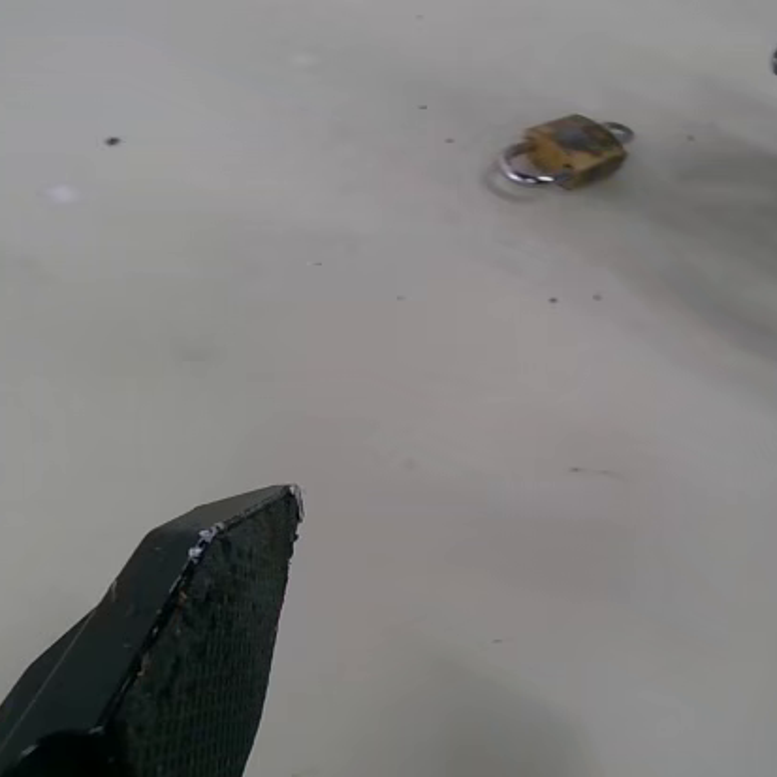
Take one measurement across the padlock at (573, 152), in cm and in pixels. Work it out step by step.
Physical size: about 3.9 cm
Opposite edges: (505, 152), (627, 152)
Apparent size = 627 - 505 = 122 px
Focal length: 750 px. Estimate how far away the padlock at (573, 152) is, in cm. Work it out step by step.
Depth = focal length * physical size / apparent size = 750 * 3.9 / 122 = 24.0 cm
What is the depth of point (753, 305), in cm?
19.7
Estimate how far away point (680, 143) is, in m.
0.23
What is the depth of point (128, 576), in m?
0.07
